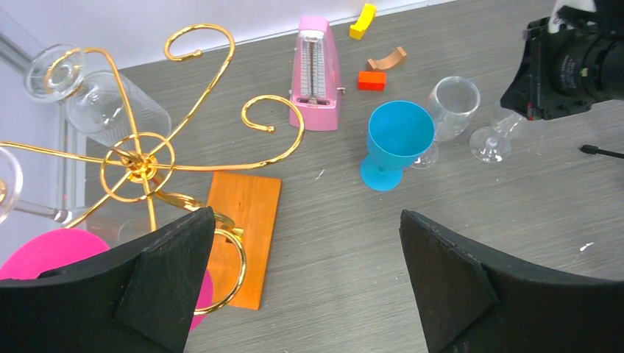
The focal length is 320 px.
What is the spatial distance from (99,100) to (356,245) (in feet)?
1.313

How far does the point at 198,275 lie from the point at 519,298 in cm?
11.1

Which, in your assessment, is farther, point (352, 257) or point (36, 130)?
point (36, 130)

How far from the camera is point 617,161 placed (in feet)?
1.817

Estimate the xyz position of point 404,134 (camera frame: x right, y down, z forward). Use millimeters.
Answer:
(135, -62, 466)

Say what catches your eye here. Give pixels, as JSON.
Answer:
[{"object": "wine glass rack", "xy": [137, 165]}]

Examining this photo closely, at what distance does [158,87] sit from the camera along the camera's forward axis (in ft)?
2.125

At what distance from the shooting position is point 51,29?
1.872 feet

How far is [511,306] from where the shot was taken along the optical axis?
0.067m

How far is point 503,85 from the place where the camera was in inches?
24.27

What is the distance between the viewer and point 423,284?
120mm

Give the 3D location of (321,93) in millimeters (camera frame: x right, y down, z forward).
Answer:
(15, -139, 526)

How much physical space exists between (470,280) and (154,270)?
90mm

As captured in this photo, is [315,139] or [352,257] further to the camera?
[315,139]

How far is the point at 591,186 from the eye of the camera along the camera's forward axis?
54.0 centimetres

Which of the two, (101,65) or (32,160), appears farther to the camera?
(32,160)

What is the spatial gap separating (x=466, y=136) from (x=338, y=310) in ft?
1.254

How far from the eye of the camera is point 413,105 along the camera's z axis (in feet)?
1.384
